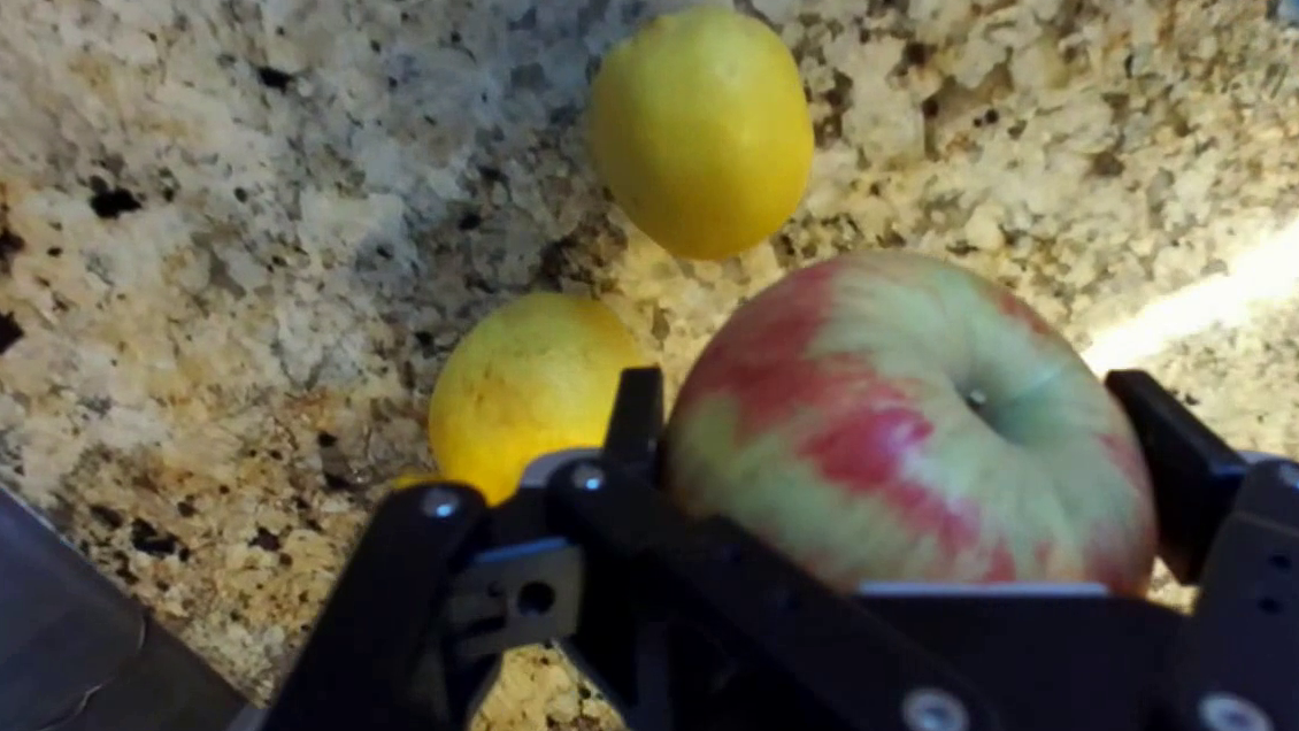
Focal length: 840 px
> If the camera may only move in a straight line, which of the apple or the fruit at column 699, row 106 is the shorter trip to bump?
The apple
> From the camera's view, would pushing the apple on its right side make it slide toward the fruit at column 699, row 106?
Yes
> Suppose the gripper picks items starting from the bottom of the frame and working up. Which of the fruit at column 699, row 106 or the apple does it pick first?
The apple
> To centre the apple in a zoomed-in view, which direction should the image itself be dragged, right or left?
Left
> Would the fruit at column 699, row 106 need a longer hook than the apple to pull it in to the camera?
Yes
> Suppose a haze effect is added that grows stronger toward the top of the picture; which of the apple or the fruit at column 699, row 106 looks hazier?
The fruit
